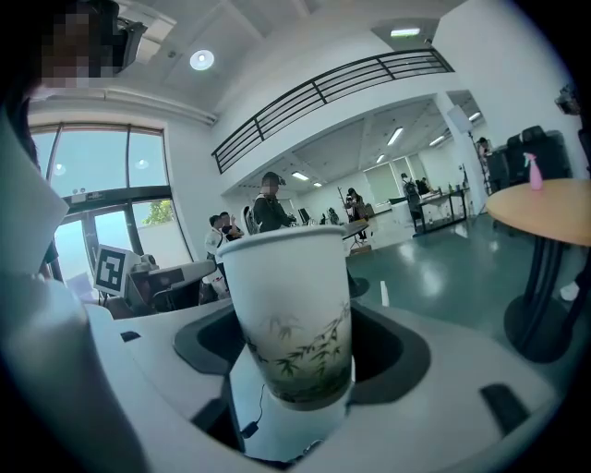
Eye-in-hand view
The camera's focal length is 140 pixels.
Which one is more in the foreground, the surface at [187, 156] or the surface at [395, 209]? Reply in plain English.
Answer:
Looks like the surface at [187, 156].
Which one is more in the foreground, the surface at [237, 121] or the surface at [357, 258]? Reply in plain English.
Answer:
Looks like the surface at [357, 258].
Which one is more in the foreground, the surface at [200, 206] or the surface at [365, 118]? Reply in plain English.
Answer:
Looks like the surface at [365, 118].
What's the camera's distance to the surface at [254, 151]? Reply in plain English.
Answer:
Maybe 1.49 metres.
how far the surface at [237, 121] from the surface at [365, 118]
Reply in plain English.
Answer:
Around 1.74 metres.
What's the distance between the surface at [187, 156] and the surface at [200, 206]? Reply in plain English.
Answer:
I'd say 0.80 metres.
